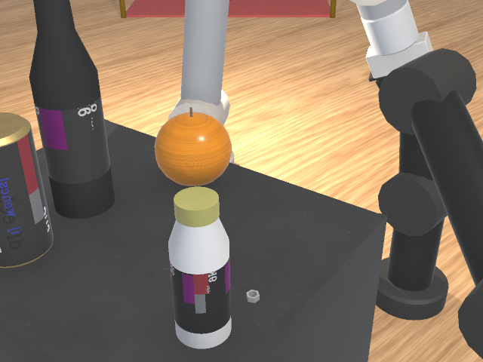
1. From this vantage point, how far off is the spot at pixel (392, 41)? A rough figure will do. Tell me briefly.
Roughly 925 mm from the viewpoint.
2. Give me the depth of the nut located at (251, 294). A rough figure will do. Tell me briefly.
Roughly 492 mm from the viewpoint.
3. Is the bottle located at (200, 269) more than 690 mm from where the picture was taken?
No
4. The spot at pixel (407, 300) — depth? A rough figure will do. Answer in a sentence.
The camera is 794 mm from the spot at pixel (407, 300).
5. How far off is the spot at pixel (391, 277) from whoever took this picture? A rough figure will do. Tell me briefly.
Estimated at 822 mm.
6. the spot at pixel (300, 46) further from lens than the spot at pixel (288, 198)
Yes
